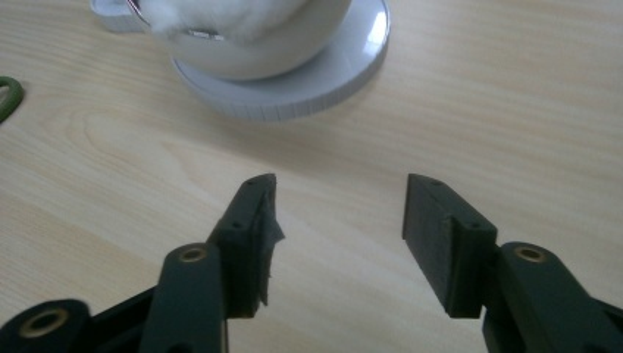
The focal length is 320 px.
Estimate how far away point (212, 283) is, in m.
0.060
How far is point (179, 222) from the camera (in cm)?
18.5
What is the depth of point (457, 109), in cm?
20.3
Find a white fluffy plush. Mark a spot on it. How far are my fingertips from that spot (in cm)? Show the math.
Where the fingertips would meet: at (336, 194), depth ~ 11.2 cm
White fluffy plush: at (241, 18), depth ~ 13.9 cm
Forward = object depth - fingertip depth = 13.9 - 11.2 = 2.7 cm
Right of the fingertips ~ -3.9 cm
Down from the fingertips ~ -7.6 cm
Straight-line distance = sqrt(forward**2 + right**2 + down**2) = sqrt(2.7**2 + (-3.9)**2 + (-7.6)**2) = 9.0 cm
